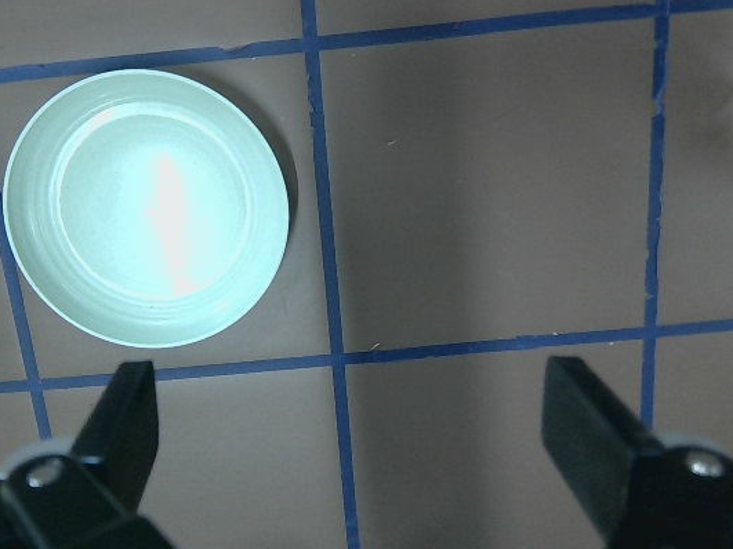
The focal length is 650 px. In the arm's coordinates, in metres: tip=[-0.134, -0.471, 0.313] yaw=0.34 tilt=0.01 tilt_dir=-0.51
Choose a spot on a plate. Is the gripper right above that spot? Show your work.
Plate: pixel (145, 197)
Going straight down, the gripper lands at: (325, 177)
Error right in the image ~ -0.129 m
Error up in the image ~ -0.013 m
Image right, in the arm's axes = (cos(yaw), sin(yaw)) = (cos(0.34), sin(0.34)) = (0.943, 0.333)
Image up, in the arm's axes = (-sin(yaw), cos(yaw)) = (-0.333, 0.943)
Move = error right * image right + error up * image up = -0.129 * (0.943, 0.333) + (-0.013) * (-0.333, 0.943) = (-0.117, -0.055) m
Target = tip + move = (-0.134, -0.471) + (-0.117, -0.055) = (-0.251, -0.526) m
Distance to move = sqrt((-0.117)**2 + (-0.055)**2) = 0.129 m
Lined up (within 0.02 m)? 0.129 >= 0.02, so no
